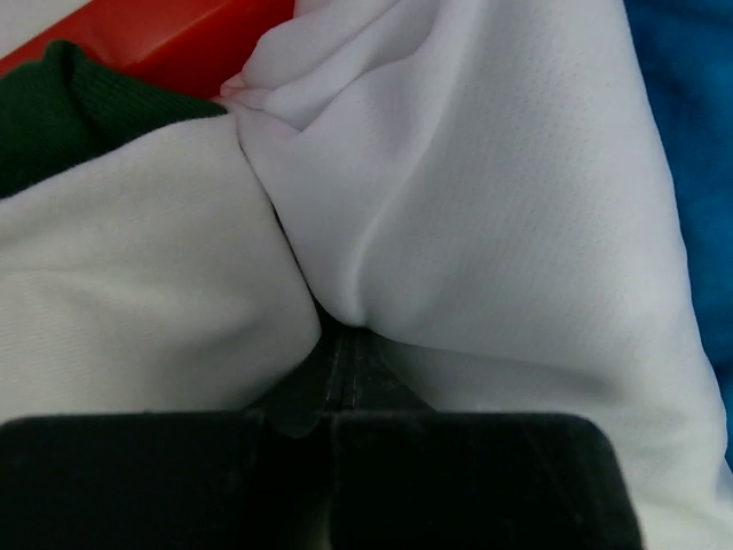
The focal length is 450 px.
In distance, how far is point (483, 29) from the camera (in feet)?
0.24

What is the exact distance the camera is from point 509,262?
90mm

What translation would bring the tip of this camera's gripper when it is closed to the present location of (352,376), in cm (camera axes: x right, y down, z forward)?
(0.2, 0.4, -5.3)

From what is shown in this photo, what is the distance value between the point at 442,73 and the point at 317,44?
0.03 meters

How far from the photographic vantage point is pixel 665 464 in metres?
0.11

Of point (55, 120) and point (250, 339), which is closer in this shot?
point (55, 120)

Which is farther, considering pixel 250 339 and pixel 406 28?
pixel 250 339

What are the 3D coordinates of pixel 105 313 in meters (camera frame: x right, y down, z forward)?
(-0.052, 0.006, 0.088)

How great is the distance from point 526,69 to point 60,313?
97mm

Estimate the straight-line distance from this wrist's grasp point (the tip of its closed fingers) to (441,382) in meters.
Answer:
0.04

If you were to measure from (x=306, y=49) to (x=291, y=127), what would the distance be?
15mm

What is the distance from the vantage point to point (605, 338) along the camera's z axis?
92mm

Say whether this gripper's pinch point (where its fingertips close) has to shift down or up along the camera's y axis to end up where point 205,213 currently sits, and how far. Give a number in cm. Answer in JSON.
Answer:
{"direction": "up", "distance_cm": 3.0}

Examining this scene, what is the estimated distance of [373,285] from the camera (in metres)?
0.10

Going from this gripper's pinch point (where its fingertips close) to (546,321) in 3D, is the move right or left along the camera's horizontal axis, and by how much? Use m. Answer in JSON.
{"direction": "right", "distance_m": 0.043}

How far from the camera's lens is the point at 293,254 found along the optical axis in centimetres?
10.6

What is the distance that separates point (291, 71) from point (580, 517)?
9.1cm

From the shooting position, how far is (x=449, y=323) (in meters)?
0.10

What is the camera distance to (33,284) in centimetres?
8.5

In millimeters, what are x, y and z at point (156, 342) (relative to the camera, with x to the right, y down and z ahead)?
(-45, 13, 93)

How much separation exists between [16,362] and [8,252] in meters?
0.02

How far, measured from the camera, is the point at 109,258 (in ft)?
0.29

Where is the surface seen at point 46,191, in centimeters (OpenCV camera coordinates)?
(-5.8, -1.6, 7.9)
